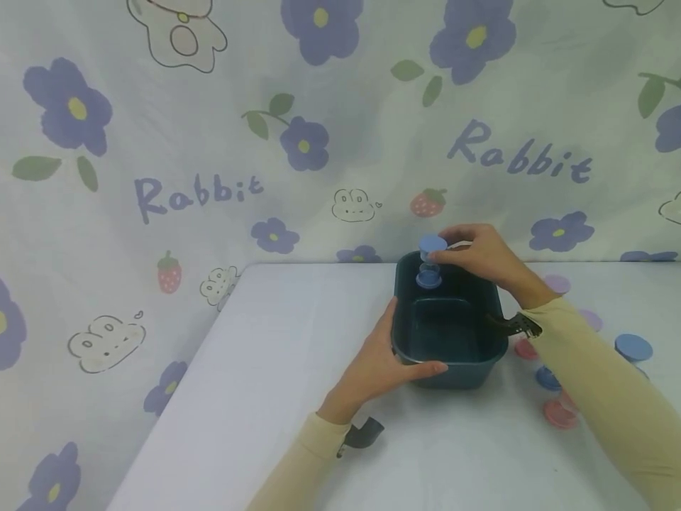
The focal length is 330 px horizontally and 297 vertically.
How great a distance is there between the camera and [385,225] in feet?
2.351

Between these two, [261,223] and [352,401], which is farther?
[261,223]

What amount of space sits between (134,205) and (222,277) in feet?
0.872

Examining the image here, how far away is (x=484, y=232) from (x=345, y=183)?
1.017 ft

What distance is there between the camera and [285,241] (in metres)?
0.810

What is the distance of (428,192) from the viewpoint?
0.638m

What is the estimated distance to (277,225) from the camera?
0.784 meters

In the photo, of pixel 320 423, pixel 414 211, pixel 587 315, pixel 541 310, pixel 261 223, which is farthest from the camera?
pixel 261 223

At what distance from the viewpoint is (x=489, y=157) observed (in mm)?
549

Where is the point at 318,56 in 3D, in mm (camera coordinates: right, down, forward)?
(-31, -318, 480)

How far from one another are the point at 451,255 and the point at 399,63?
317 mm

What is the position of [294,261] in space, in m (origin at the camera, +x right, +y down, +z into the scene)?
(-0.116, 0.017, 0.868)

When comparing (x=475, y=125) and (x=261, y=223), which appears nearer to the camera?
(x=475, y=125)

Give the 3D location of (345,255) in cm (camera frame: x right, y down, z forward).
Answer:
(1.3, 0.0, 82.0)

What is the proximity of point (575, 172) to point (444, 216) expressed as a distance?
24.4cm

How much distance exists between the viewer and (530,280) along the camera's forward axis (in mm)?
385

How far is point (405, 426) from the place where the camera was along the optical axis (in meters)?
0.493

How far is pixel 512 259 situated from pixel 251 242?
1.951ft

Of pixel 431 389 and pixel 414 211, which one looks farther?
pixel 414 211

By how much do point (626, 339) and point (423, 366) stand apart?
0.300m

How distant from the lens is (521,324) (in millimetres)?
387

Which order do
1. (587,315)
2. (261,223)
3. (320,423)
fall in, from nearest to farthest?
(320,423), (587,315), (261,223)

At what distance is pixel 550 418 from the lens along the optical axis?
1.515ft
